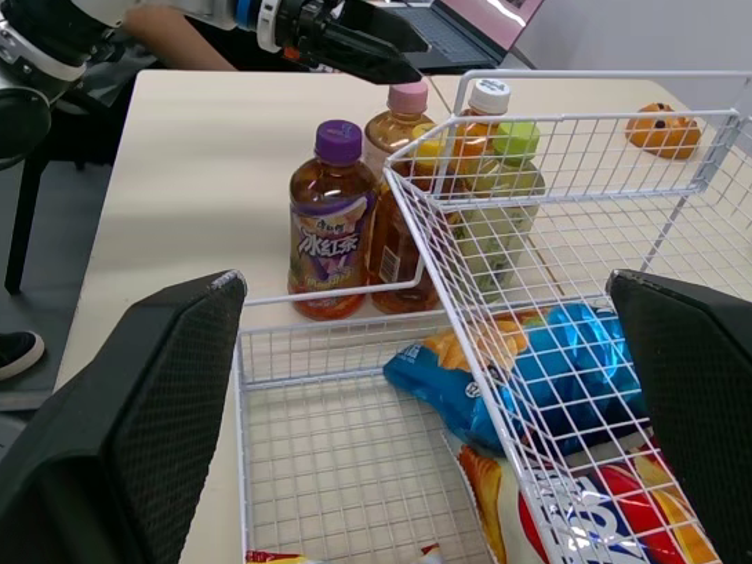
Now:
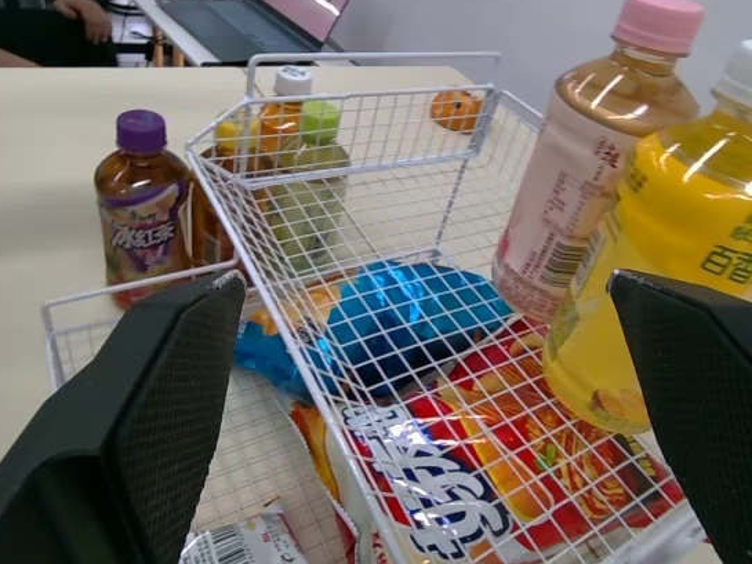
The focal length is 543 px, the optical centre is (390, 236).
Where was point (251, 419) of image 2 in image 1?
[414, 449]
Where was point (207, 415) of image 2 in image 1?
on the gripper
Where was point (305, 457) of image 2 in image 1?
[467, 503]
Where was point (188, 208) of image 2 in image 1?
[372, 222]
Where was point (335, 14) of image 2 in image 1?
[523, 22]
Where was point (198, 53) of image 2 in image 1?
hidden
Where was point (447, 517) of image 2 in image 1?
out of view
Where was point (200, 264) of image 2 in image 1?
[377, 278]
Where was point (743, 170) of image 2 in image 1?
out of view
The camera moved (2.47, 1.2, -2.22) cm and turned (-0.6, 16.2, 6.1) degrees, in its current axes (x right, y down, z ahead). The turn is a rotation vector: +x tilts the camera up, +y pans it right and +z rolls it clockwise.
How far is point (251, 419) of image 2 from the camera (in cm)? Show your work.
Same point in image 1: (414, 449)
Lens distortion: small
Without the rotation = (414, 449) rotated by (0.6, -16.2, -6.1) degrees = (282, 452)
Parallax in y = 452 − 419 = 33 px
Pixels from centre = 452 − 236 = 216 px
Depth = (focal length × move down − pixels from centre × move ahead) / parallax = (543 × 1.2 − 216 × (-2.22)) / 33 = (651.6 − (-479.52)) / 33 = 1131.12 / 33 = 34.3 cm
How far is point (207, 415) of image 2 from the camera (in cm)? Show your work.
Same point in image 1: it moves with the camera, so can't triangulate
Estimated depth ≈ 8.3 cm
